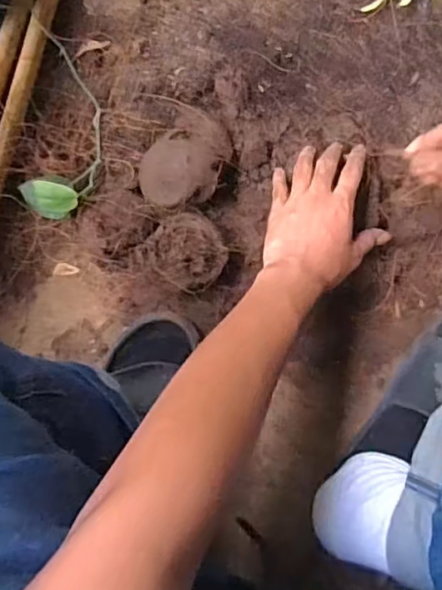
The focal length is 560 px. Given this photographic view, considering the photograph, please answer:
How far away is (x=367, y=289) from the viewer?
57.1 cm

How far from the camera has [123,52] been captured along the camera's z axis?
61.0cm

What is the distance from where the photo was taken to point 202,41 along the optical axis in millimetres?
545

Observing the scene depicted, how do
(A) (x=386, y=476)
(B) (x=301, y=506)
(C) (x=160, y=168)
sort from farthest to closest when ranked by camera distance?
(B) (x=301, y=506), (C) (x=160, y=168), (A) (x=386, y=476)

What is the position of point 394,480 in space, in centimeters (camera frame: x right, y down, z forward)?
(14.3, 14.9, 47.9)

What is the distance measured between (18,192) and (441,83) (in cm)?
47.1

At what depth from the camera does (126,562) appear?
25.0 centimetres

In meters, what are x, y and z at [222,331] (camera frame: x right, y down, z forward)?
(0.001, 0.022, 0.375)

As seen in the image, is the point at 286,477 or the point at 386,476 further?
the point at 286,477

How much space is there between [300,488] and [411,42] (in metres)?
0.464

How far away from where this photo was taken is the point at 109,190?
612 millimetres

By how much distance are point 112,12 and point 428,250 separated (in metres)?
0.448

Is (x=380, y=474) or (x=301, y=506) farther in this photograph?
(x=301, y=506)

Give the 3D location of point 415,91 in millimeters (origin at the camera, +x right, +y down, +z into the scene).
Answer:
(199, -207, 542)

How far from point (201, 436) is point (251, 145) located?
358 millimetres

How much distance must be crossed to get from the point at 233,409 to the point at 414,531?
0.232 metres

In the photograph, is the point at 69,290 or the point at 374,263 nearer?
the point at 374,263

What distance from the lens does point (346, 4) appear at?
21.01 inches

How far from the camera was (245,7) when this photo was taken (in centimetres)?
54.2

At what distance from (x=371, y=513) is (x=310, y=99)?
1.263 ft

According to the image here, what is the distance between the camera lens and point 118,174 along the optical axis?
61.3cm

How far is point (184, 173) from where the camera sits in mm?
523

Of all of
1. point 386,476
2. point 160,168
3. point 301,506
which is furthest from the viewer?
point 301,506
